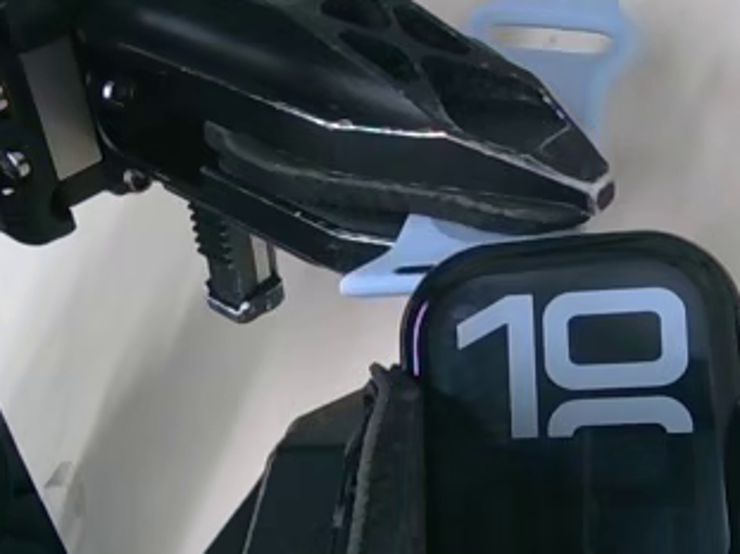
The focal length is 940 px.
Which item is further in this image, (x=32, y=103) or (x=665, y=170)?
(x=665, y=170)

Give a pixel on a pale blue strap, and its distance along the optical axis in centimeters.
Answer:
(538, 27), 15.5 centimeters

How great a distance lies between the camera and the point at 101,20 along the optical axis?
120mm

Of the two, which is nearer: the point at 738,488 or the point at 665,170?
the point at 738,488

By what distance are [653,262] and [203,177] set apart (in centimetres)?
6.1

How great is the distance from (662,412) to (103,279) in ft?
1.040

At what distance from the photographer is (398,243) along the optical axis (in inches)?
4.19

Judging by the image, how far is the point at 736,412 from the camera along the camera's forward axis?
88 mm

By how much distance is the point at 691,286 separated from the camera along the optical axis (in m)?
0.090

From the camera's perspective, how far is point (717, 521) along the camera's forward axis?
0.085 meters

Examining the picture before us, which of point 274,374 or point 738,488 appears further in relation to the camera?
point 274,374

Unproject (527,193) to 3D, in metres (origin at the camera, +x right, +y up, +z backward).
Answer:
(0.017, 0.009, -0.100)

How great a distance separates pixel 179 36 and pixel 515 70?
0.130 feet

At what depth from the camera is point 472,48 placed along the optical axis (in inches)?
4.17

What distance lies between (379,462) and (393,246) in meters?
0.034

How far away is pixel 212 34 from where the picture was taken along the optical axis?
0.110m

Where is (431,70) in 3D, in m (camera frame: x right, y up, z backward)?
(0.007, 0.023, -0.104)

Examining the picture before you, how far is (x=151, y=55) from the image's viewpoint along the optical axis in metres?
0.117
